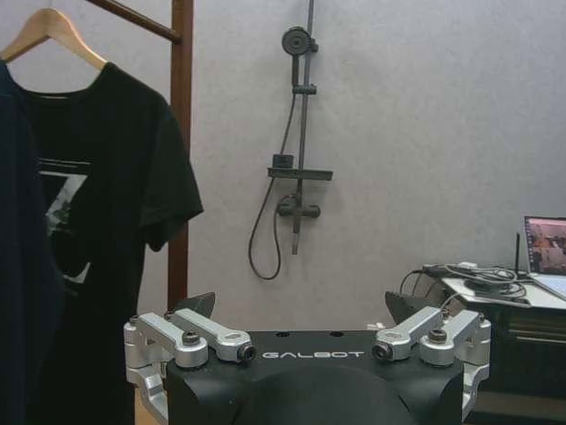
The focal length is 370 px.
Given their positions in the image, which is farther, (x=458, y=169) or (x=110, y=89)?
(x=458, y=169)

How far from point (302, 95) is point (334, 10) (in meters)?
0.397

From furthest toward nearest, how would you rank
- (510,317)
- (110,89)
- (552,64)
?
(552,64) > (510,317) > (110,89)

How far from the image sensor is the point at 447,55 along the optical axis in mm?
1597

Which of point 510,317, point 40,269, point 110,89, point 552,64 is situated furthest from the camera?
point 552,64

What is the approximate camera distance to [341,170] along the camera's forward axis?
1.680 metres

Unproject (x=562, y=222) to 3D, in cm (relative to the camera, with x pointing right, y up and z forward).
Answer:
(110.6, -3.9, 145.0)

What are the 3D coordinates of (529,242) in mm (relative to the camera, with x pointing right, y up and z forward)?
(963, -119, 1430)

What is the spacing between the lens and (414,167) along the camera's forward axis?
1648mm

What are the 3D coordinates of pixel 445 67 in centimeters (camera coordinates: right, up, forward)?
(70.9, 63.0, 160.3)

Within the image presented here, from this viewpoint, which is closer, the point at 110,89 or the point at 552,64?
the point at 110,89

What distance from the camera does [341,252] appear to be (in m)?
1.708

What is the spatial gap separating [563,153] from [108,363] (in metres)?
1.865

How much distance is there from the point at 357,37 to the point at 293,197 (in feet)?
2.486

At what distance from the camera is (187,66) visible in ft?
2.855

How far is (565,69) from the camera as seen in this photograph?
5.116ft

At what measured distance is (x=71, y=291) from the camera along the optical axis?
611mm

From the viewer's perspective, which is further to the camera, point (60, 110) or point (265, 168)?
point (265, 168)

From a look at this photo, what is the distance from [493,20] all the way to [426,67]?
0.334m

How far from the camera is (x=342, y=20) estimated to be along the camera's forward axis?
5.337 feet

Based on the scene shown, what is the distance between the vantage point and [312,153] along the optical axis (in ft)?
5.530

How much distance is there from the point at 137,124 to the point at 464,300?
43.22 inches

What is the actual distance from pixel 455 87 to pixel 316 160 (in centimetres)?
67.7
